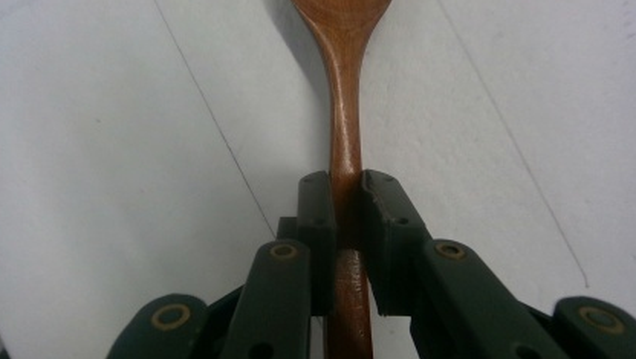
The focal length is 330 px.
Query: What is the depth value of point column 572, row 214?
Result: about 4.9 inches
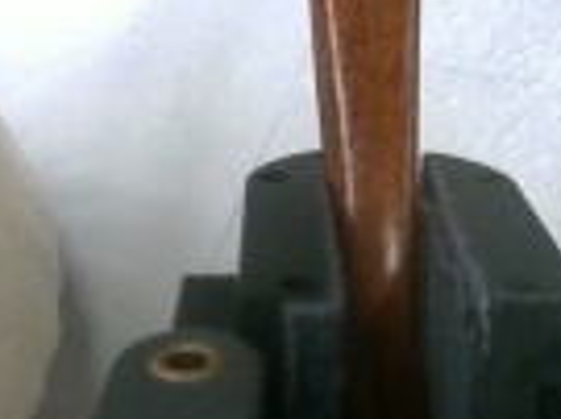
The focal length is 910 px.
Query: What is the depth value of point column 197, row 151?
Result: about 10.7 inches
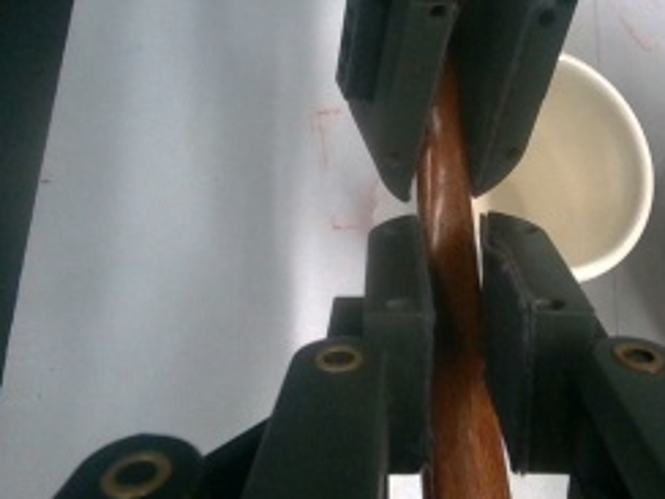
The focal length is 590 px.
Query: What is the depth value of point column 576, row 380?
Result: about 2.7 inches
